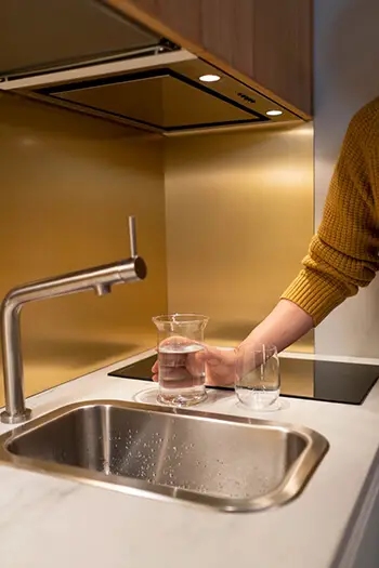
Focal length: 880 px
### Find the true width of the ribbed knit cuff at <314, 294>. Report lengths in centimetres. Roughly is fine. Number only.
10

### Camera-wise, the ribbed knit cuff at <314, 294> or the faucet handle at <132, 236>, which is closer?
faucet handle

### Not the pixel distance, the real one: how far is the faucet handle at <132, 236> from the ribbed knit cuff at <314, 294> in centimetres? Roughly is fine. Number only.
41

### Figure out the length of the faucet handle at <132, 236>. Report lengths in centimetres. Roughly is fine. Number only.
6

